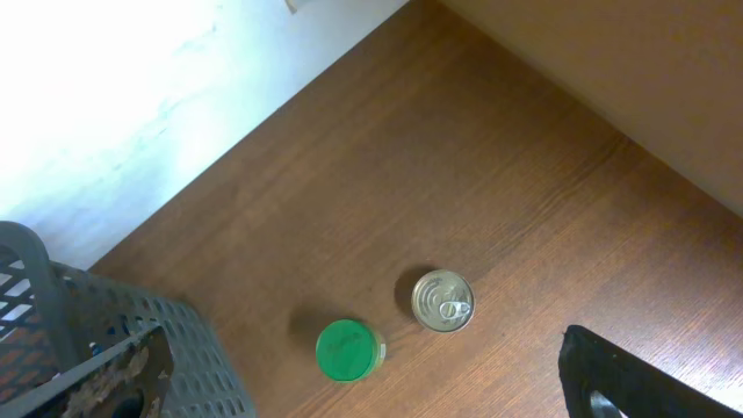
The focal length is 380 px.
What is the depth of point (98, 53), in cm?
41.2
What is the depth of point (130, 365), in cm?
7.8
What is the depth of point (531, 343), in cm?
45.1
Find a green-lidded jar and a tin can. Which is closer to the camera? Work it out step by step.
Green-lidded jar: at (352, 348), depth ≈ 41.2 cm
Tin can: at (442, 290), depth ≈ 46.1 cm
Depths: 41.2 < 46.1
Closer: green-lidded jar
